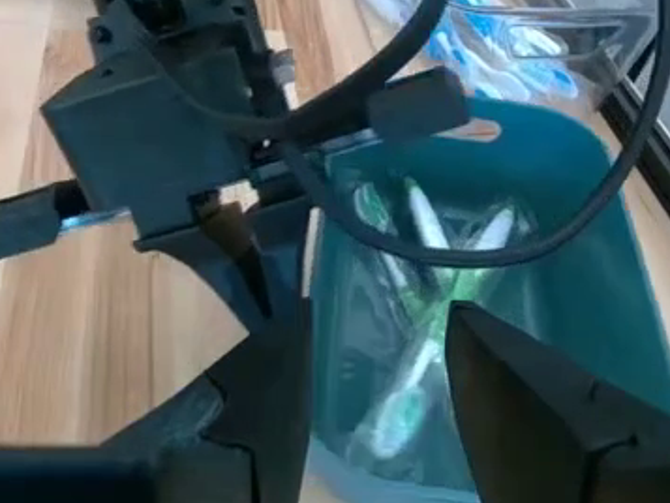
1. how far away is point 569,265 from the camera in this shot
A: 12.6in B: 6.0in
A: 12.6in
2. does point 389,216 exceed 30in in distance from the camera
A: No B: Yes
A: No
3. Which is nearer in depth, point 310,42 or point 276,303?
A: point 276,303 B: point 310,42
A: point 276,303
4. Report the depth value at point 104,169.
A: 4.1in B: 6.5in
B: 6.5in
5. What distance separates point 389,216 from point 310,42?
A: 3.5in B: 7.3in
B: 7.3in
6. For my depth test, please say which of point 518,124 and point 614,139 is the farther object.
A: point 518,124 B: point 614,139
B: point 614,139
